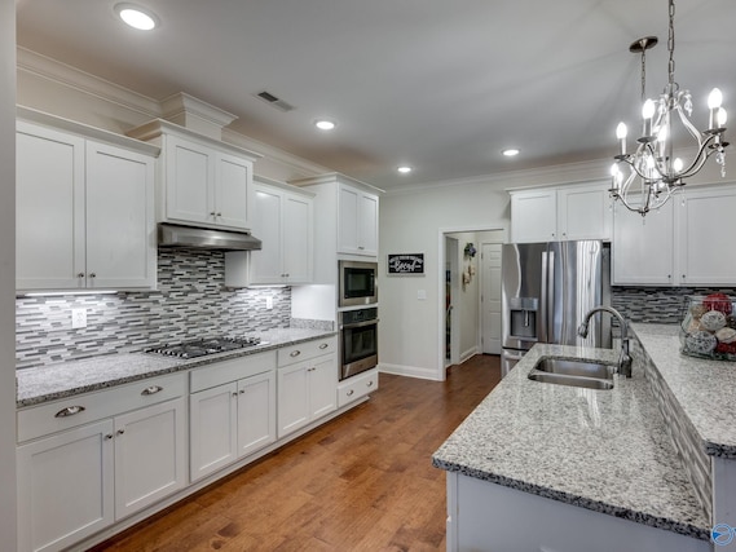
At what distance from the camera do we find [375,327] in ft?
14.3

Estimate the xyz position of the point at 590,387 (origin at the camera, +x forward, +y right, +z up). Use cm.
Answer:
(208, 121, -60)

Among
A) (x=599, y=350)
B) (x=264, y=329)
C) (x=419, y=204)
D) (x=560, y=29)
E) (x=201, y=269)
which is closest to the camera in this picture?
(x=560, y=29)

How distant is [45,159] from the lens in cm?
205

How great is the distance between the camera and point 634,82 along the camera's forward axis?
98.4 inches

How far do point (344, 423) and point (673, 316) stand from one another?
3406 millimetres

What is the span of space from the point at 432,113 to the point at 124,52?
6.68 ft

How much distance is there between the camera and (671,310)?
381 centimetres

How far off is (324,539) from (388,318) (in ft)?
12.0

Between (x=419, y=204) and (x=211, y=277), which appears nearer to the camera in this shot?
(x=211, y=277)

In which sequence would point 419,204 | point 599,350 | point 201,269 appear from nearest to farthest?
point 599,350
point 201,269
point 419,204

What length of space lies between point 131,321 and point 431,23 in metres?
2.58

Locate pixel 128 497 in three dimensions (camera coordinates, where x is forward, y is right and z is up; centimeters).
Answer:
(213, -128, -119)

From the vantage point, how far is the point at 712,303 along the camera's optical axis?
1.47 m

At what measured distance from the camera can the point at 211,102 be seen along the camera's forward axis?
287 cm

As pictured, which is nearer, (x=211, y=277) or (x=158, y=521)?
(x=158, y=521)

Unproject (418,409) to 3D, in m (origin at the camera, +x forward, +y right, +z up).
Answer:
(4.12, 0.54, -1.41)

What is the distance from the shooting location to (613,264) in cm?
377

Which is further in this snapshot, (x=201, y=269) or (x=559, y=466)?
(x=201, y=269)

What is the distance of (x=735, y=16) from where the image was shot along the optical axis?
1.85 metres

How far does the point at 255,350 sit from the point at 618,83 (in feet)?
10.1

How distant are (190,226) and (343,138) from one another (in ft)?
5.38

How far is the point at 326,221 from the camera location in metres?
3.88
